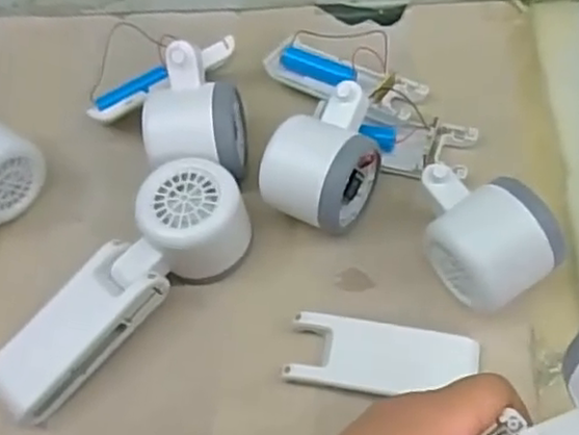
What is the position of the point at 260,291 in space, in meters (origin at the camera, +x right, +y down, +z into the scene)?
(-0.017, 0.043, 0.417)

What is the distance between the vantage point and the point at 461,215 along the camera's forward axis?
36.7cm

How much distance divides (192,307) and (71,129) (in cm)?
15.6

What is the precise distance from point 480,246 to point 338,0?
0.24m

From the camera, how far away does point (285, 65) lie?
47.3 cm

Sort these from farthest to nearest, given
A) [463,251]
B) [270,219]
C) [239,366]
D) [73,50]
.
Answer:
1. [73,50]
2. [270,219]
3. [239,366]
4. [463,251]

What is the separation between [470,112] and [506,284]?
0.14 meters

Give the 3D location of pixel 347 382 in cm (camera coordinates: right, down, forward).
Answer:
(3.1, 8.8, 37.8)

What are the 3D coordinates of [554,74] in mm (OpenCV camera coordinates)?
(174, -94, 458)

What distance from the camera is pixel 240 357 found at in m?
0.40

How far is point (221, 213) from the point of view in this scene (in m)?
0.39

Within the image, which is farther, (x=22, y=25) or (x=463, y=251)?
(x=22, y=25)

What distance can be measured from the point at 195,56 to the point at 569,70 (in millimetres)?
240

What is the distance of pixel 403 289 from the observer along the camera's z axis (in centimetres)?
40.4

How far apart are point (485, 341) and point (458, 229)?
0.07 m

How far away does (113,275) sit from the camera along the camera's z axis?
39.7 cm

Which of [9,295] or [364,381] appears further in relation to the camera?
[9,295]

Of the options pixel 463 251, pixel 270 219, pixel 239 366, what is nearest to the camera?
pixel 463 251

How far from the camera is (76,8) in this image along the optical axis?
0.51 meters

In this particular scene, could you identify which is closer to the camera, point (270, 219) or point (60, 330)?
point (60, 330)

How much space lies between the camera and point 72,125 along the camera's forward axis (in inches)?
19.12

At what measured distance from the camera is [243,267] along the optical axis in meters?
0.43

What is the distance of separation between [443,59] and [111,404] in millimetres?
300
